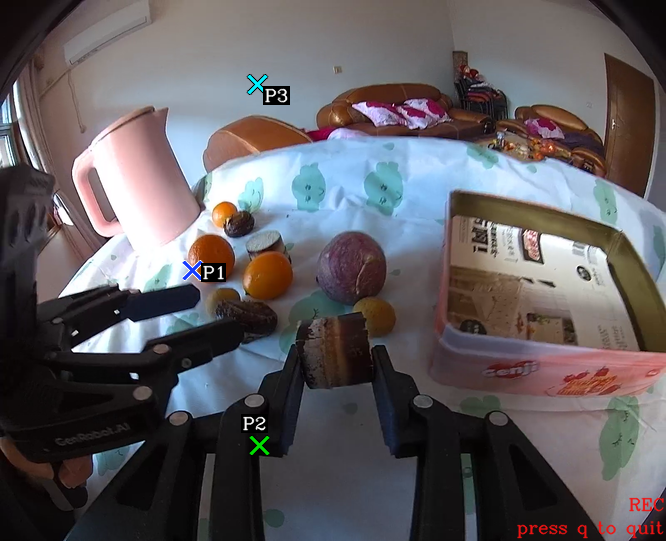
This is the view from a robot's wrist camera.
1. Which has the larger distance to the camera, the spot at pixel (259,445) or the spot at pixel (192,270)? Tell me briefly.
That's the spot at pixel (192,270).
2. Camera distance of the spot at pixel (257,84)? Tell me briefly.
That's 169.0 centimetres.
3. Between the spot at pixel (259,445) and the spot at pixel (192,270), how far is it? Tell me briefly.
Somewhere around 19.5 centimetres.
